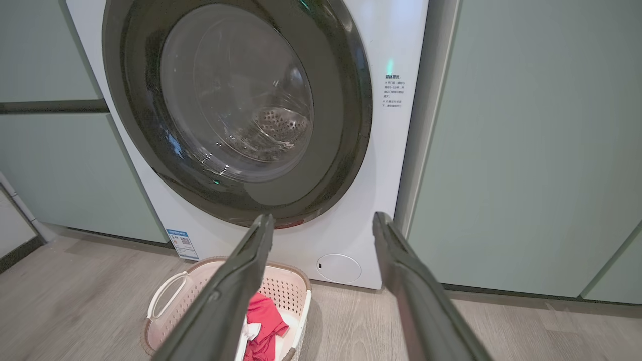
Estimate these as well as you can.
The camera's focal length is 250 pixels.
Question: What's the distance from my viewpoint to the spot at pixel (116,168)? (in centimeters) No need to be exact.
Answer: I'd say 59 centimeters.

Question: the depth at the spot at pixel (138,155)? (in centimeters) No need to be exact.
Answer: About 55 centimeters.

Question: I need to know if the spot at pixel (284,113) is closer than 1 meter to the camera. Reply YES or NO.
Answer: YES.

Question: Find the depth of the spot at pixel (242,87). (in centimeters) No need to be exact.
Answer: That's 45 centimeters.

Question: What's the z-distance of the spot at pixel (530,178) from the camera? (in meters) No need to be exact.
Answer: It's roughly 0.41 meters from the lens.

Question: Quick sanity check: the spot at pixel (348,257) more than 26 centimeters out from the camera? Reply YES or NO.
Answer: YES.

